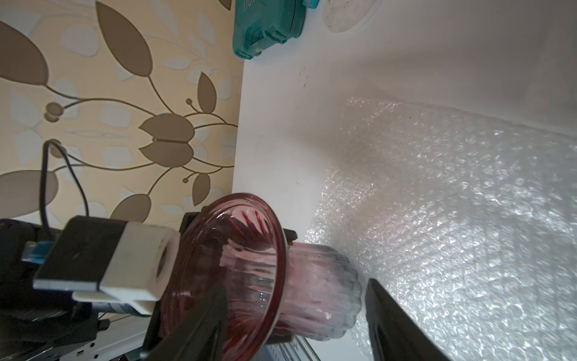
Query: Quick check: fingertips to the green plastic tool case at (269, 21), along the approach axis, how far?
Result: 389 mm
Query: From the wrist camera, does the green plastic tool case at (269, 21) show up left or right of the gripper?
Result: left
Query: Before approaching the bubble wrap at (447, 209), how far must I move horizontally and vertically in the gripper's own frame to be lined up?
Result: right 150 mm / down 26 mm
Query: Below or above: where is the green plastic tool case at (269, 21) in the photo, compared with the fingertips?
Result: above
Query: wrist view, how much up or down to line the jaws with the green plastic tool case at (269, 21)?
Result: up 161 mm
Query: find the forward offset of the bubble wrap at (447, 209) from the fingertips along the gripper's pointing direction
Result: 102 mm
